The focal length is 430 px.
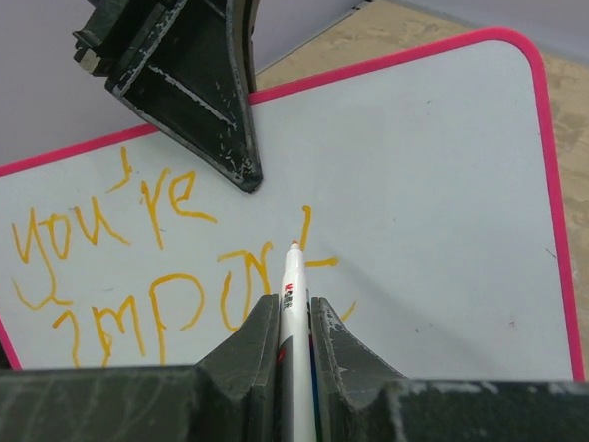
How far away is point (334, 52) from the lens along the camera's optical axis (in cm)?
68.3

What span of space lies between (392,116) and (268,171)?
0.069 metres

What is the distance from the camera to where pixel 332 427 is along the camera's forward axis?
2.54 inches

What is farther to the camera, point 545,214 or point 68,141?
point 68,141

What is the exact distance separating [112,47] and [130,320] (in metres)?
0.152

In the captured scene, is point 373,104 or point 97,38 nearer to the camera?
point 97,38

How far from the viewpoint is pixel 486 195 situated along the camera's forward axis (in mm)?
214

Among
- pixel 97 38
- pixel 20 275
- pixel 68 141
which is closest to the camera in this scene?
pixel 97 38

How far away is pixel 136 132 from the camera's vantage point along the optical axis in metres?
0.238

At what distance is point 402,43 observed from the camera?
2.115 ft

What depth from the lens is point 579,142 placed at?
0.436 meters

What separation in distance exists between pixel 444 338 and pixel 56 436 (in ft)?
0.748

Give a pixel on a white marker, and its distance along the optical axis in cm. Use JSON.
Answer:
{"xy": [293, 282], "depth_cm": 14.6}

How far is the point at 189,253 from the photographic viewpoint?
24.2 cm

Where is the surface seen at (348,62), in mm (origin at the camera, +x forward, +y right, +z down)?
(654, 82, -239)

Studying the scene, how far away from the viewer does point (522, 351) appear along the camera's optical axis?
227mm

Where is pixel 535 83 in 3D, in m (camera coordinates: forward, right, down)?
(0.201, 0.114, -0.065)
